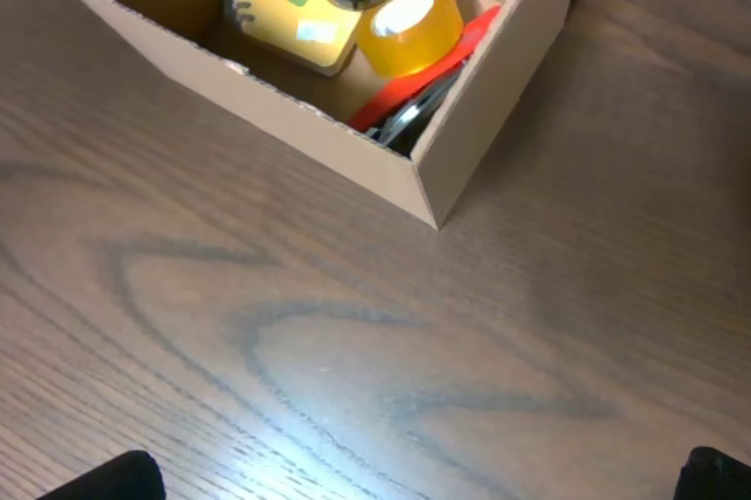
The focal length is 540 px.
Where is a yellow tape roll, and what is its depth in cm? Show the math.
Position in the image: (411, 27)
Opposite edges: (358, 38), (459, 38)
Size in the image = 459 − 358 = 101 px
Real size ≈ 5.1 cm
Distance = focal length × real size / size in the image = 540 × 5.1 / 101 = 27.3 cm
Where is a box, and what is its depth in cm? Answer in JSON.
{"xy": [169, 35], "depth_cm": 21.5}
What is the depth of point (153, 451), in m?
0.30
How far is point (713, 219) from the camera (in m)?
0.27
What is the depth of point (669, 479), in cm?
26.1
